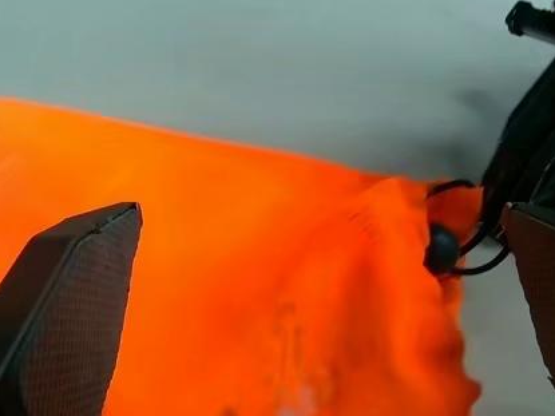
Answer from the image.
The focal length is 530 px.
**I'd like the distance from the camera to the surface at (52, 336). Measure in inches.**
It's roughly 2.6 inches from the lens.

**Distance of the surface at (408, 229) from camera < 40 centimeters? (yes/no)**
Yes

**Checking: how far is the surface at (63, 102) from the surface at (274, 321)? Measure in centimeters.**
roughly 14.4 centimeters

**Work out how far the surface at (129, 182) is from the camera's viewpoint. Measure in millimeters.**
Maybe 194 millimeters.

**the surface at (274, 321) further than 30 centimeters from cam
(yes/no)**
No

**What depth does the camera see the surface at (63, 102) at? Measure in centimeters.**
About 22.5 centimeters from the camera.

